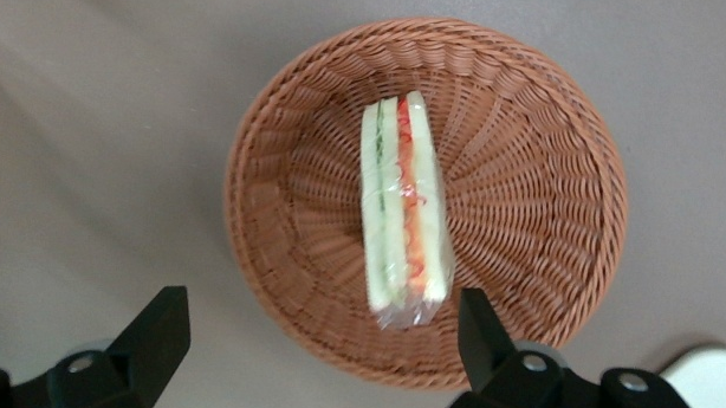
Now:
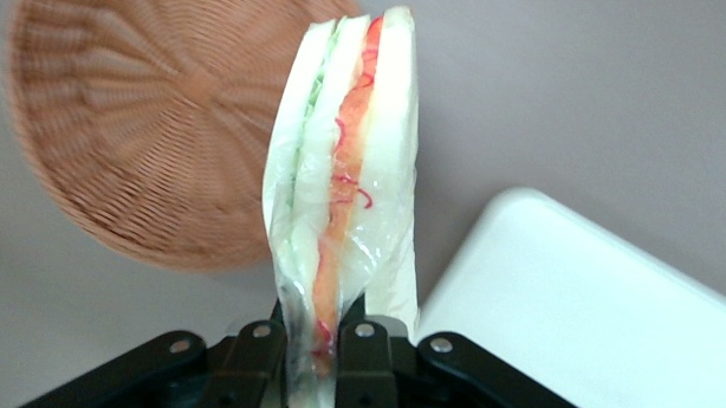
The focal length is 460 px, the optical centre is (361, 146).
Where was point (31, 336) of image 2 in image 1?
[190, 387]
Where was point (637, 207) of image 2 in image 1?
out of view
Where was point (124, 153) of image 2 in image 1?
[320, 251]
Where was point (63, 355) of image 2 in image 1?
out of view
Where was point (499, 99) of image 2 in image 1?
[719, 259]
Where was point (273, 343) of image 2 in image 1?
on the gripper
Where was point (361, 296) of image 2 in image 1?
moved
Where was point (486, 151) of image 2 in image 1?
[690, 304]
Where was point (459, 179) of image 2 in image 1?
[654, 323]
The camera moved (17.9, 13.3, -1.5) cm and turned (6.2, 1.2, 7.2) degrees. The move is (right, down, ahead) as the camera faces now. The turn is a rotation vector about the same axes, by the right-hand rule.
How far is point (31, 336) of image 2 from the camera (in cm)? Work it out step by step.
In image 1: (190, 387)
Lens distortion: small
With the camera's turn undone = (190, 387) rotated by (-6.2, -1.2, -7.2) degrees = (204, 479)
Disparity in x = 204 - 31 = 173 px
Pixels from centre = 204 - 361 = -157 px
Depth = (focal length · move right - pixels from centre · move ahead) / disparity = (460 · 17.9 - (-157) · (-1.5)) / 173 = (8234 - 235.5) / 173 = 7998.5 / 173 = 46.2 cm
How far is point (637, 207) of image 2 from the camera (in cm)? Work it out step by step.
In image 1: out of view, so can't triangulate
Depth by eye ≈ 38.3 cm
